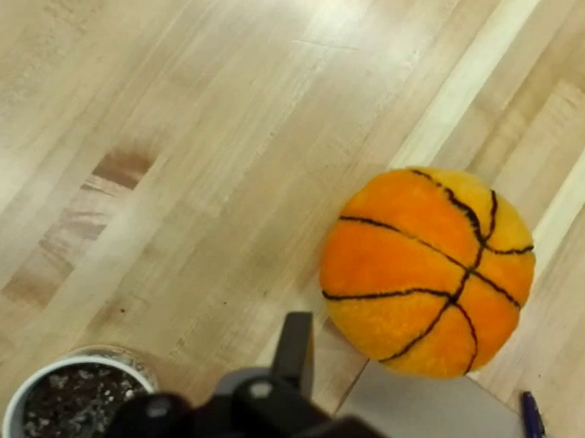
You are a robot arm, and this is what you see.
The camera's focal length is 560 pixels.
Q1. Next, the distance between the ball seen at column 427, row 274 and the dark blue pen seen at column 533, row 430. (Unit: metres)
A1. 0.202

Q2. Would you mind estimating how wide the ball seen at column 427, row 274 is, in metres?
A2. 0.130

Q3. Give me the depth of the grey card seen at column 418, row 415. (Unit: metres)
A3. 0.421

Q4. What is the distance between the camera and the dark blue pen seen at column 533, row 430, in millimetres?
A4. 441

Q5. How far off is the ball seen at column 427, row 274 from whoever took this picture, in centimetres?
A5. 31.5

